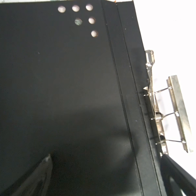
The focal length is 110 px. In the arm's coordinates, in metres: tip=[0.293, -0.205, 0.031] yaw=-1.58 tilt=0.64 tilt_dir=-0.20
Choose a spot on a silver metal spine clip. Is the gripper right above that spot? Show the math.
Silver metal spine clip: pixel (176, 110)
Spot straight below the gripper: (103, 155)
Error right in the picture: about 0.067 m
Error up in the picture: about 0.041 m
Picture right, in the arm's axes = (cos(yaw), sin(yaw)) = (cos(-1.58), sin(-1.58)) = (-0.009, -1.000)
Picture up, in the arm's axes = (-sin(yaw), cos(yaw)) = (1.000, -0.009)
Move = error right * picture right + error up * picture up = 0.067 * (-0.009, -1.000) + 0.041 * (1.000, -0.009) = (0.040, -0.067) m
Target = tip + move = (0.293, -0.205) + (0.040, -0.067) = (0.333, -0.272) m
Length of the move = sqrt(0.040^2 + (-0.067)^2) = 0.078 m
Lined up (within 0.02 m)? 0.078 >= 0.02, so no
